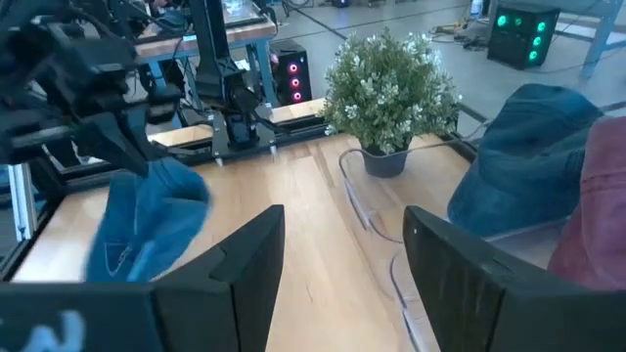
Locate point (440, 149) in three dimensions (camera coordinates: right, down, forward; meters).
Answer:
(0.235, -0.047, 0.573)

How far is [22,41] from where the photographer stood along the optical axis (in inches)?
11.96

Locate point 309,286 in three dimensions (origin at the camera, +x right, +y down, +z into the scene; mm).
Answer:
(-3, 132, 375)

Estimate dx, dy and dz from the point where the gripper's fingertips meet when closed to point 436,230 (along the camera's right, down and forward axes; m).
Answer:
(0.023, -0.004, -0.025)

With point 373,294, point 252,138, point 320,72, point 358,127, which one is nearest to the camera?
point 373,294

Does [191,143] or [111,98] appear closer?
[111,98]

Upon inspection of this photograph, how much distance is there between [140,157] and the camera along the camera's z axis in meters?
0.333

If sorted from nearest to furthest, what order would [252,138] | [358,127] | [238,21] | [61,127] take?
1. [61,127]
2. [358,127]
3. [252,138]
4. [238,21]

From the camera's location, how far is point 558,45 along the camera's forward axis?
124.77 inches

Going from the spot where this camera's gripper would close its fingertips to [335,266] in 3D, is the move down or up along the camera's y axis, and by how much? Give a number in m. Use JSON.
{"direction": "down", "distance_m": 0.096}

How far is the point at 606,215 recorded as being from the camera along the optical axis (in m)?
0.236

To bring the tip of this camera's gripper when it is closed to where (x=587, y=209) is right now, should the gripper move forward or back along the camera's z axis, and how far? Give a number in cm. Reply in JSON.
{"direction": "forward", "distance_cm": 13.7}

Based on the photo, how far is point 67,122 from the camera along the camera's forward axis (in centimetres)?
30.6

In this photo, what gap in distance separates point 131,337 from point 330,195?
18.67 inches

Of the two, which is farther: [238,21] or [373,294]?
[238,21]

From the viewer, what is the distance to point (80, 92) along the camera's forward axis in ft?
1.012

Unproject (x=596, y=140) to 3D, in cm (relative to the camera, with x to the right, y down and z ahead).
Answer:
(22.4, -2.7, 24.6)

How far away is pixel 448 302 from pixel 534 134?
36.9cm

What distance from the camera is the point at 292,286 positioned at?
37.7cm

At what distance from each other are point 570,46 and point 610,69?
0.519 metres

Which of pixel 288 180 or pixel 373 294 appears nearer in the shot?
pixel 373 294

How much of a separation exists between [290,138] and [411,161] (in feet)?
0.802

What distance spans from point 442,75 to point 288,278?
1.090 feet

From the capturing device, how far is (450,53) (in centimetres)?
361.0

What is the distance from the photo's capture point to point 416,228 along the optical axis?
9.3 cm

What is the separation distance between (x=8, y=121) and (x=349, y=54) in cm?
37.0

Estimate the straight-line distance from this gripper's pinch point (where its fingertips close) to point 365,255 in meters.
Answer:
0.311
